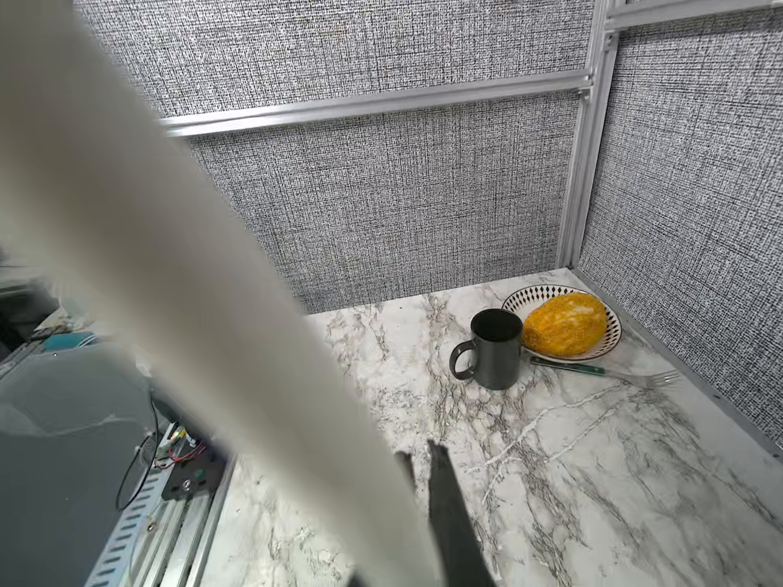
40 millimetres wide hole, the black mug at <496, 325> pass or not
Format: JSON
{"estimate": false}
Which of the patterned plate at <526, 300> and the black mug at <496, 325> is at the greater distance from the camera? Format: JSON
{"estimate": "patterned plate"}
